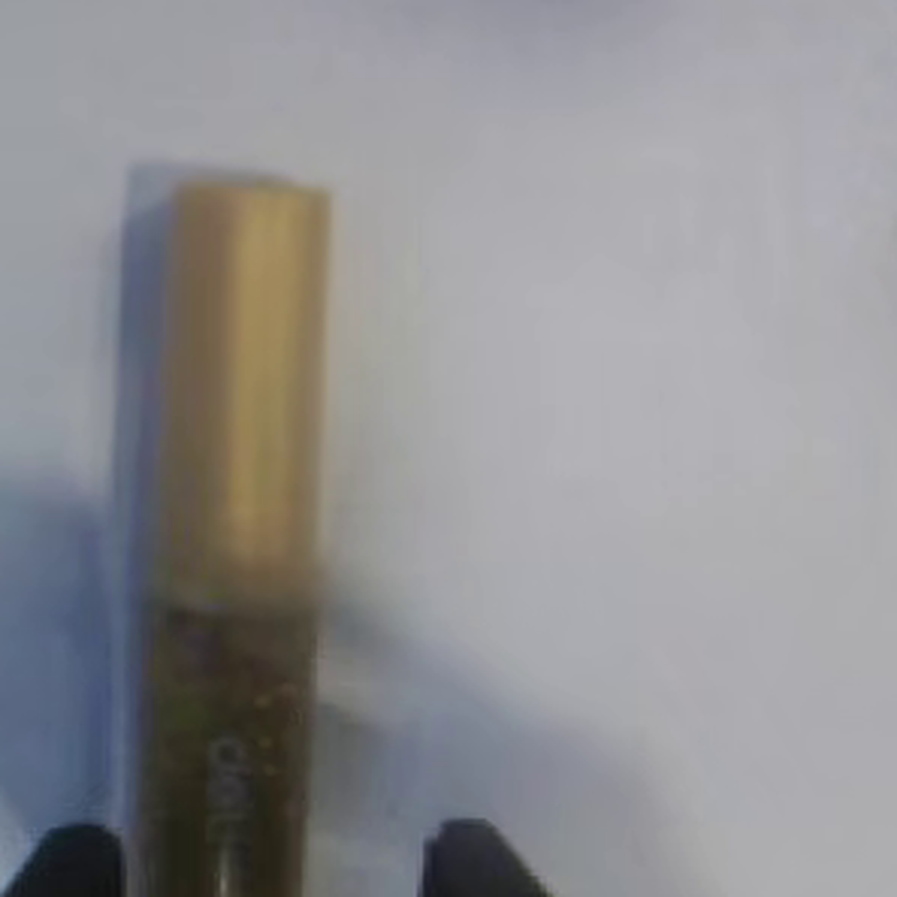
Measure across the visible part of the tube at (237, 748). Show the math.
True size: about 1.4 cm
Opposite edges: (141, 743), (310, 753)
Apparent size = sqrt((310 - 141)^2 + (753 - 743)^2) = 169 px
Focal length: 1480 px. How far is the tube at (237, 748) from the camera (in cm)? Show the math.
Distance = focal length * true size / apparent size = 1480 * 1.4 / 169 = 12.3 cm
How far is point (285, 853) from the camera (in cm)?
12.0
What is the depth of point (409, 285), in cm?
11.8
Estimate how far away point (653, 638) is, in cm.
12.9
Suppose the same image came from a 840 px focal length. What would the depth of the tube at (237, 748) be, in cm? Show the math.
Distance = focal length * true size / apparent size = 840 * 1.4 / 169 = 7.0 cm
